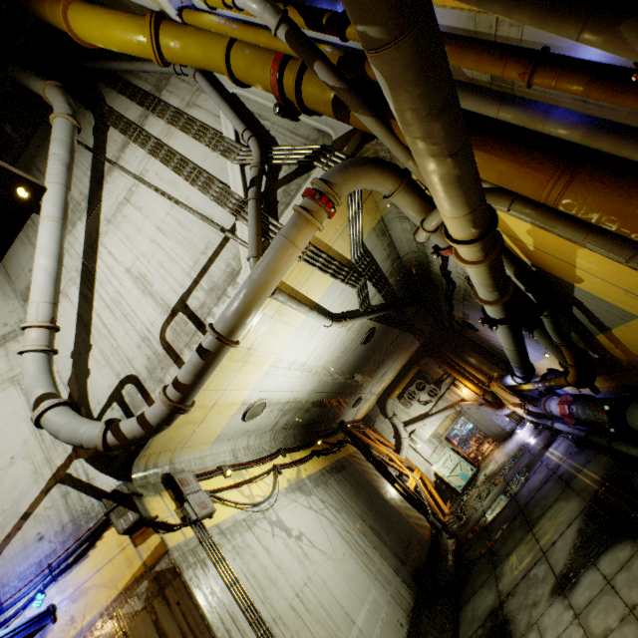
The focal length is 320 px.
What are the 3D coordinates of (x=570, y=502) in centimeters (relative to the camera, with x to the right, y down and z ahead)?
(601, 439, 761)

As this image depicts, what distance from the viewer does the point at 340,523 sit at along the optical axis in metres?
9.77

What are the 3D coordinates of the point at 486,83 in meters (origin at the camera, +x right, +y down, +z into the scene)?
(2.06, -2.89, 3.92)

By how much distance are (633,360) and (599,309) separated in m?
2.06

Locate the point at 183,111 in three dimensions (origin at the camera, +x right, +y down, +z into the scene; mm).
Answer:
(-3474, -5345, 8203)

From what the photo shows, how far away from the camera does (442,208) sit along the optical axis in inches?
143

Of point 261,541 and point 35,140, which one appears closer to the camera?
point 261,541

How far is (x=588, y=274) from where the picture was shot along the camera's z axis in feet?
16.9

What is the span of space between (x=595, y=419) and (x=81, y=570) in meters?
11.5

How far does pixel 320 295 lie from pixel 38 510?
7127 mm

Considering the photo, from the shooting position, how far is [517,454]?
1433cm

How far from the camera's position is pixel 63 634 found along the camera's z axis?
5.03 meters

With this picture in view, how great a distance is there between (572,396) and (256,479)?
9817mm

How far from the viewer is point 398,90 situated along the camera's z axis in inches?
96.4

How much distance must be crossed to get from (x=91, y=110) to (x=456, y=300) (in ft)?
45.5

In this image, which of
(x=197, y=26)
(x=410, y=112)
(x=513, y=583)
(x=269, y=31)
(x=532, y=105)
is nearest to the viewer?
(x=410, y=112)

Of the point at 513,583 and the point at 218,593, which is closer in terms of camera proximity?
the point at 218,593

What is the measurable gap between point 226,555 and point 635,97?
8.77 metres

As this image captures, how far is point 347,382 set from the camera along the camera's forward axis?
47.2 feet

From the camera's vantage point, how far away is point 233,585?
19.3 feet

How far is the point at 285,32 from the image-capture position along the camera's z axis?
4.21m

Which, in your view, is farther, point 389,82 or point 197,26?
point 197,26

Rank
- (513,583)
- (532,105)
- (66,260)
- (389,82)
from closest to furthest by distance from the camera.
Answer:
(389,82), (532,105), (513,583), (66,260)
